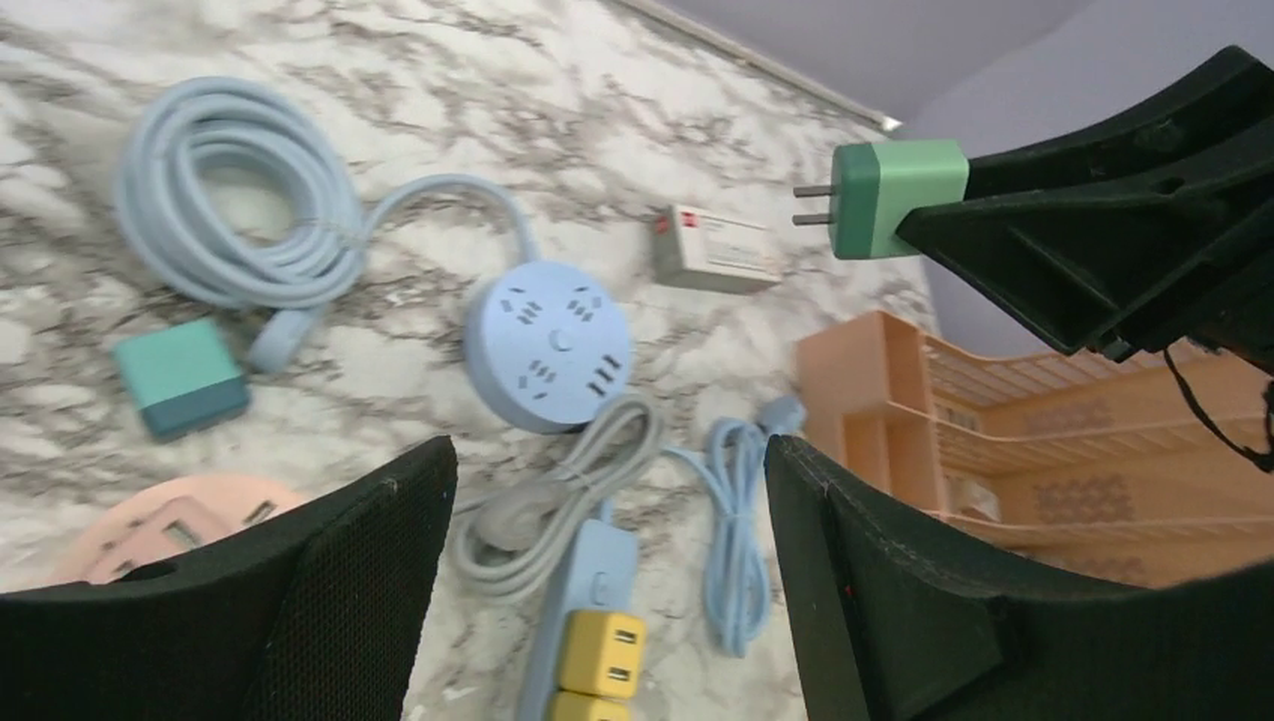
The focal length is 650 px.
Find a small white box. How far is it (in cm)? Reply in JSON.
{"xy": [714, 248], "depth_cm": 51.8}
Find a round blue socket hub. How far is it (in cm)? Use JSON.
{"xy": [546, 329], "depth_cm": 40.9}
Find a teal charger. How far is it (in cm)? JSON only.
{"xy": [184, 376], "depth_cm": 28.8}
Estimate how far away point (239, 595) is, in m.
0.067
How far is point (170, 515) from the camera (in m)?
0.244
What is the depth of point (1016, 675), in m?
0.056
